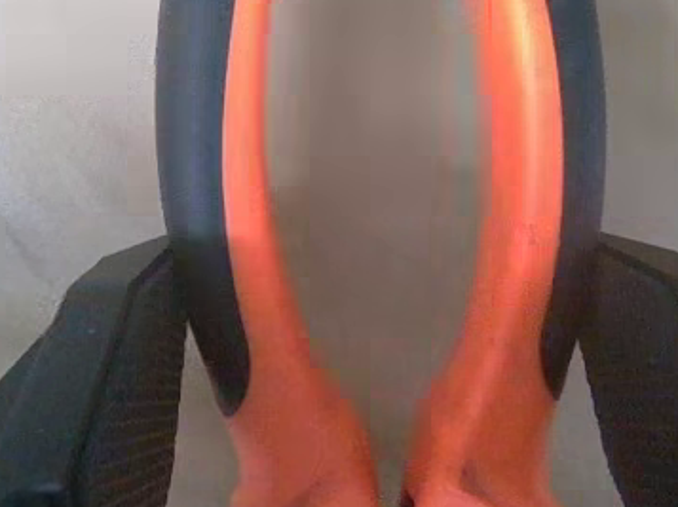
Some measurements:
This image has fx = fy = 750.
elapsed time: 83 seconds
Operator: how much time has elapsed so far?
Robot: 83 seconds
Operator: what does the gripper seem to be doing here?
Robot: gripping or reaching around a hand tool's handles
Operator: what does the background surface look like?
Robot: it's a plain, greyish surface.
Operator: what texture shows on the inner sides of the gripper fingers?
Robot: fine ridges
Operator: i need the depth for point column 673, row 295
Report lengths in cm.
Robot: Somewhere near 7.8 cm.
